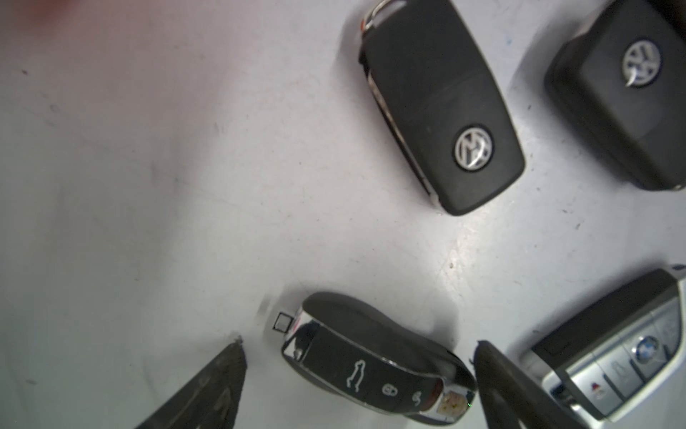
- how to center the jaws on the black car key at (432,84)? left or right, up or down, how much
Give it in millimetres. Use a full sentence.
- The gripper is lined up with the black car key at (432,84) once it moves 23mm right and 88mm up.
- how much further does the gripper need to advance to be level with the black car key at (432,84)
Give it in millimetres. Use a full sentence.
- In the pointing direction, the distance still to close between the jaws and the black car key at (432,84) is 17mm.
